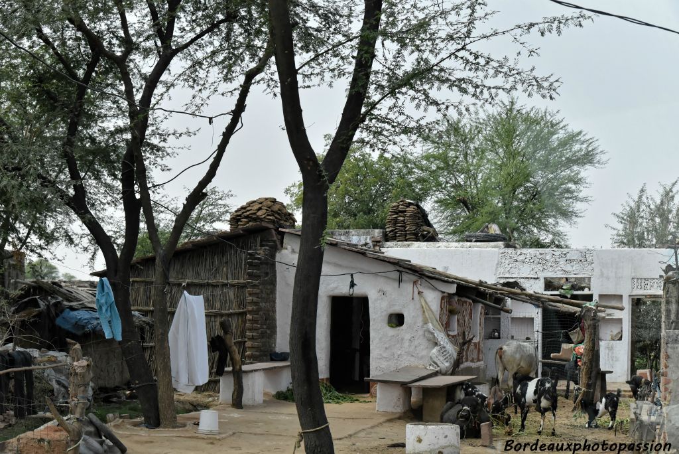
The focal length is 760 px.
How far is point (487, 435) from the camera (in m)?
10.438
